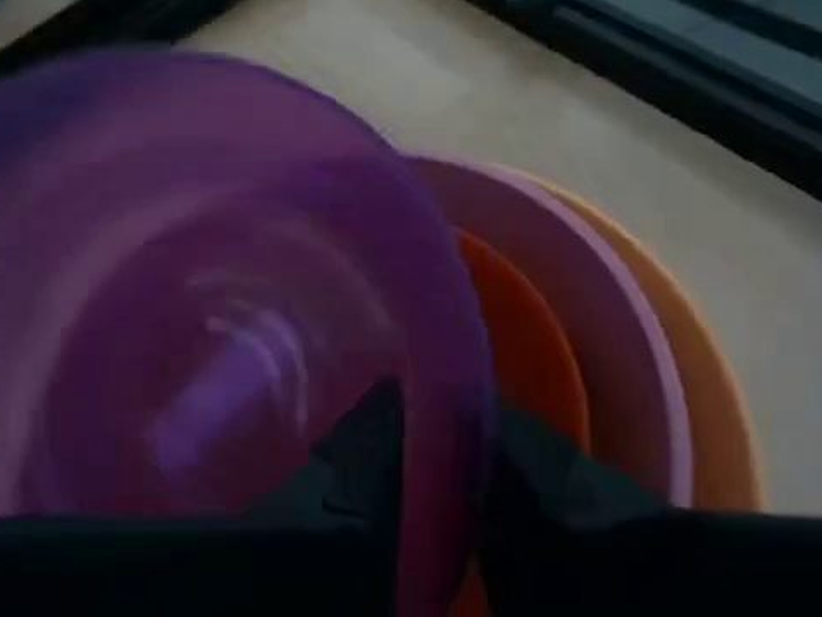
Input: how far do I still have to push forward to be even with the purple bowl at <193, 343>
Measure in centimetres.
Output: 3.2 centimetres.
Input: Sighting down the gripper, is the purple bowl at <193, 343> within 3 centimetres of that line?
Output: No.
